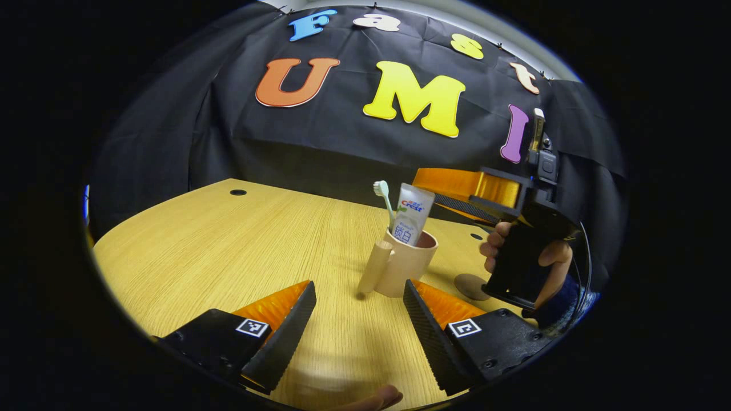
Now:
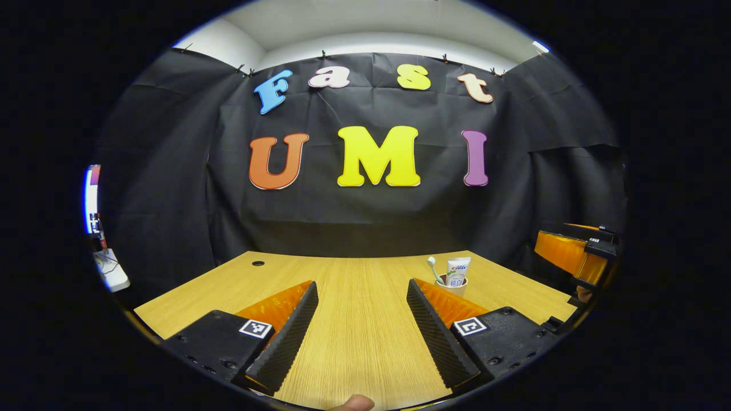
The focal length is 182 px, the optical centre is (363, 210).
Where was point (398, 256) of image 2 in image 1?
hidden
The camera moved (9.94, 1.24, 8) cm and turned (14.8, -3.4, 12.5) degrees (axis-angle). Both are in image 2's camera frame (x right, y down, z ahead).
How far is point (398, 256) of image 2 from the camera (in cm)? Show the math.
Same point in image 1: hidden, so can't triangulate
Depth by eye ≈ 53.8 cm
